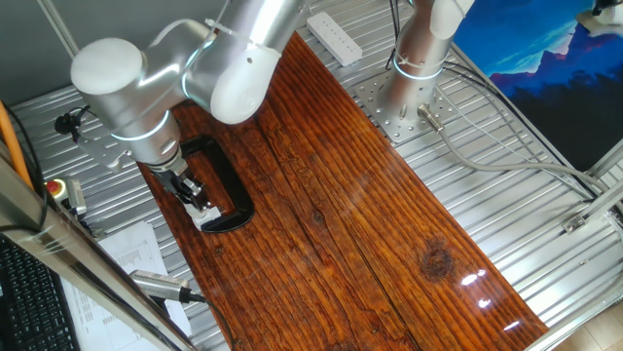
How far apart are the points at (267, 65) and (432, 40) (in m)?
0.52
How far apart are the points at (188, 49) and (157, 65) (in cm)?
4.9
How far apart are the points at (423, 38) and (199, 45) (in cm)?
56.8
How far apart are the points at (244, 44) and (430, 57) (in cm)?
58.4
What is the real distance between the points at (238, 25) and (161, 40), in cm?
11.3
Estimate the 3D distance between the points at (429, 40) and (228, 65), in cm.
56.8
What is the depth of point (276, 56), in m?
0.63
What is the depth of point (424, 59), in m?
1.05
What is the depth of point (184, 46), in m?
0.62
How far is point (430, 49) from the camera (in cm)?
102.3
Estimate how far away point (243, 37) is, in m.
0.60
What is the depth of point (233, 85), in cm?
60.3
